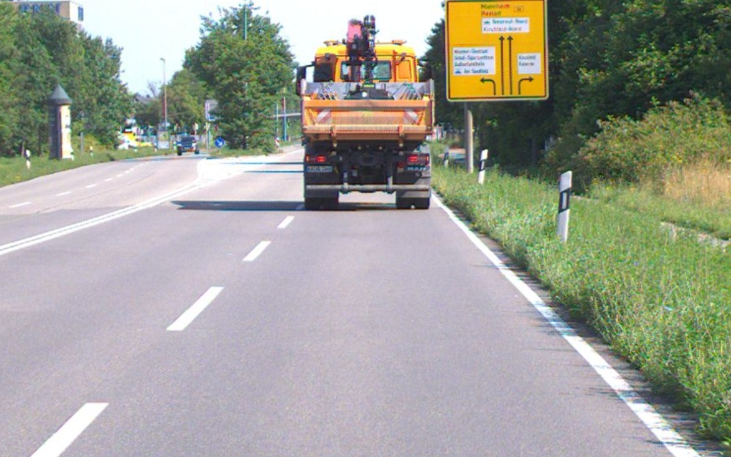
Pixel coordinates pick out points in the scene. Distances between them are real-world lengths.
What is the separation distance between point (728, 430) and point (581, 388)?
110 inches

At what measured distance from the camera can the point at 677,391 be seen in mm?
16409

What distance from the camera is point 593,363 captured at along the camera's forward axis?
18597 millimetres

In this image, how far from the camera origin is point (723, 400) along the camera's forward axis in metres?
14.9

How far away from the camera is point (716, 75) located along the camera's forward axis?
7863 centimetres

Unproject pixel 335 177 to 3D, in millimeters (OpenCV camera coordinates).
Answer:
(-574, -976, 55233)

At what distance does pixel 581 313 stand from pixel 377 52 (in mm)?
36074

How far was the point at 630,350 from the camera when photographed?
779 inches

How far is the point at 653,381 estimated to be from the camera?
1727 centimetres

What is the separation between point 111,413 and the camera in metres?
15.2

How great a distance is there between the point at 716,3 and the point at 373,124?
27.2m

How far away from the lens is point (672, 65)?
79127mm

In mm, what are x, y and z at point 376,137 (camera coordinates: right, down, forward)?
(213, -1739, 54838)

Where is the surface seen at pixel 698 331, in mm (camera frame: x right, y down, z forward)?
(1988, 610, 17116)

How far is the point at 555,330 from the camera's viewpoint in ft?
70.1

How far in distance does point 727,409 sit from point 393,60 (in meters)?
40.2

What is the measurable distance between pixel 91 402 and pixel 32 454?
2.46 meters
